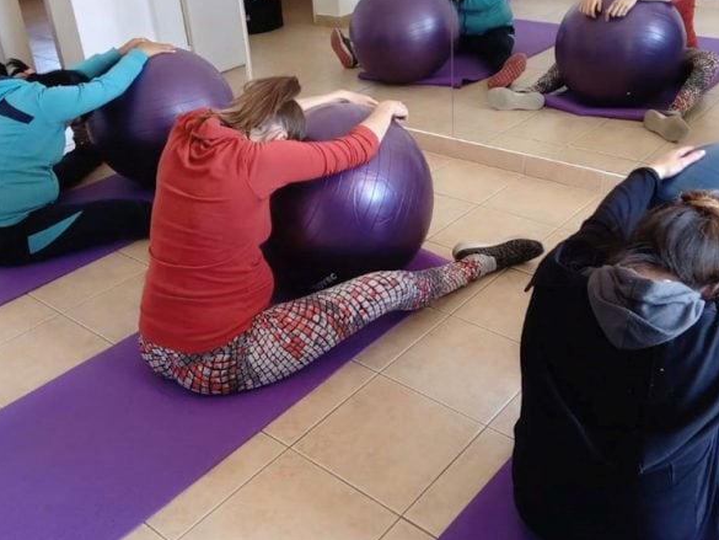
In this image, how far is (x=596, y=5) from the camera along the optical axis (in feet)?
11.0

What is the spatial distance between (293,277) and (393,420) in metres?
0.65

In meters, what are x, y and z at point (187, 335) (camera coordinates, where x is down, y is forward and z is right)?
(0.18, 2.10, -0.48)

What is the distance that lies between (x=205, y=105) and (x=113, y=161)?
51 centimetres

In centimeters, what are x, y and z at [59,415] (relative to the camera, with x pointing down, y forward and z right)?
(41, 217, -85)

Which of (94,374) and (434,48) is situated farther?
(434,48)

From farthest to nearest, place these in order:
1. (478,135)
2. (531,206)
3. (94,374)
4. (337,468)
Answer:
1. (478,135)
2. (531,206)
3. (94,374)
4. (337,468)

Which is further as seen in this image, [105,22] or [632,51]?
[105,22]

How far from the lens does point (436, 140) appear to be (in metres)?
3.80

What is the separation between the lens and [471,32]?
4140 millimetres

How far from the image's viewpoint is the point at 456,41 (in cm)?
415

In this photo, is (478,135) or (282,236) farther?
(478,135)

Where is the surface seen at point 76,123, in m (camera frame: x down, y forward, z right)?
(-0.73, 3.79, -1.41)

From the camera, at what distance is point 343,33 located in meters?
4.37

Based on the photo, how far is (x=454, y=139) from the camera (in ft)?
12.3

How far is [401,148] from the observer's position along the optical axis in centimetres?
239

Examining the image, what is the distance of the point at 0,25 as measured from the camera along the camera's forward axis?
5196 millimetres

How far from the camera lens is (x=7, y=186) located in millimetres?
2828

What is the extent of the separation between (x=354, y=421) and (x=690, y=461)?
99cm

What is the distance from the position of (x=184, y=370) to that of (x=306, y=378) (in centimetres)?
35

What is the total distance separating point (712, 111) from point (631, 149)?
435 millimetres

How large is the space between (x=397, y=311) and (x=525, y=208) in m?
0.94

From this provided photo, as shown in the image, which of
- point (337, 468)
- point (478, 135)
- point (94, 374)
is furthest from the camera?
point (478, 135)
